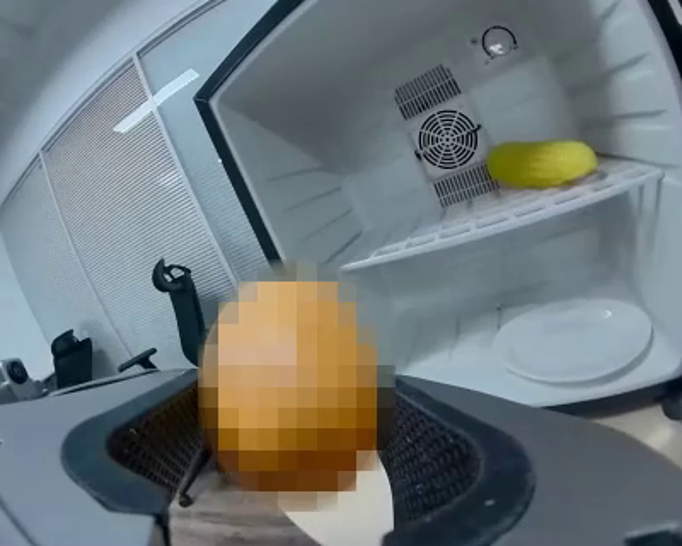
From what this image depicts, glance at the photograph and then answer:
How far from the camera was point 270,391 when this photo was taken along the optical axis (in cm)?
7.4

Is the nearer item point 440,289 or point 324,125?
point 324,125

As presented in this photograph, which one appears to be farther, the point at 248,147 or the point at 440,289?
the point at 440,289

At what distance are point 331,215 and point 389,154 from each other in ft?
0.430

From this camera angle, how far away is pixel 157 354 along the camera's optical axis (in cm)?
142.3

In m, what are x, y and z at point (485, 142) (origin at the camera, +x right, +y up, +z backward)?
(0.197, 0.166, -0.307)

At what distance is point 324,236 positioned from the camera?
0.337 meters

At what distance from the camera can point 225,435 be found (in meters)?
0.072

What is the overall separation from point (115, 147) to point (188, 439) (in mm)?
1787

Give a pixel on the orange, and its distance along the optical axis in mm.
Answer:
(292, 381), 75 mm

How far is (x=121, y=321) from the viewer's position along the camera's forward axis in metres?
1.353

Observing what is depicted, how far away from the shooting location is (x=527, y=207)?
0.212 m

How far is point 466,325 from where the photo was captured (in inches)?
14.47

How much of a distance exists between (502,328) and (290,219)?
291 mm

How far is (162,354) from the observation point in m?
1.424

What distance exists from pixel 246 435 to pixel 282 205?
251 mm

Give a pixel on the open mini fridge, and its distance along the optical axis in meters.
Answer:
[508,215], 0.215 meters

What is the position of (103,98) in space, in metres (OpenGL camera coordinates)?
(-1.420, 1.082, -0.952)

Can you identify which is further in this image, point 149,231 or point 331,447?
point 149,231
